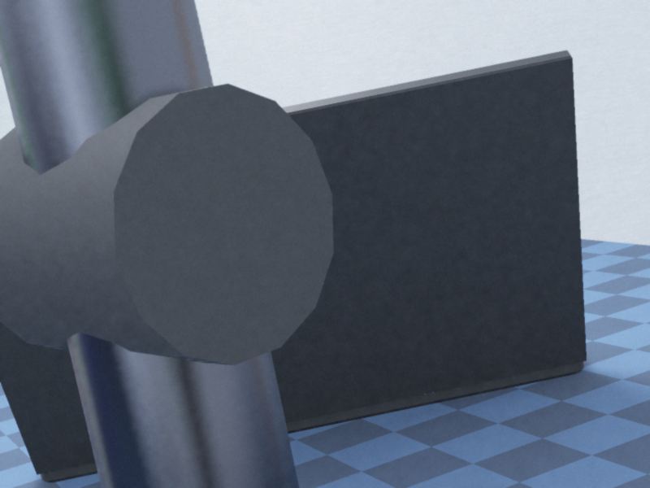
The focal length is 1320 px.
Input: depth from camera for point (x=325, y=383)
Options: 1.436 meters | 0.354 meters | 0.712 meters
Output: 0.712 meters
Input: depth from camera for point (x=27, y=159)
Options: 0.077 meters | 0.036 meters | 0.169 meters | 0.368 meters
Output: 0.368 meters
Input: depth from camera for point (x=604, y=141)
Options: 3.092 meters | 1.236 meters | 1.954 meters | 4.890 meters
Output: 3.092 meters
